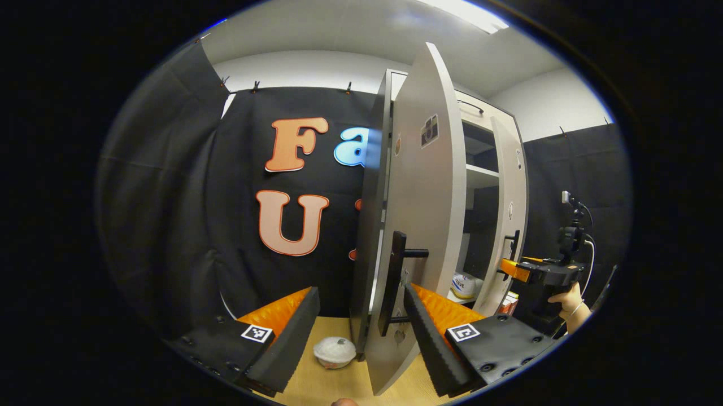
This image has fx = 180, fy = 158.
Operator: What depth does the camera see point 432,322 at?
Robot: Approximately 8.2 centimeters.
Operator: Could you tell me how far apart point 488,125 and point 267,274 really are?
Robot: I get 113.8 centimeters.
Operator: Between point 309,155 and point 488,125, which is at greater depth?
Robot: It would be point 309,155.
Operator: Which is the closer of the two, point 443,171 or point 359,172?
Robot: Going with point 443,171.
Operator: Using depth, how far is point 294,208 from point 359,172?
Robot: Just about 33.3 centimeters.
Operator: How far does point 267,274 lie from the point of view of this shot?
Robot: I'd say 70.2 centimeters.
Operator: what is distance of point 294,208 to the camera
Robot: About 72.3 centimeters.
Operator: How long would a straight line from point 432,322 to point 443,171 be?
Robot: They're about 14.3 centimeters apart.
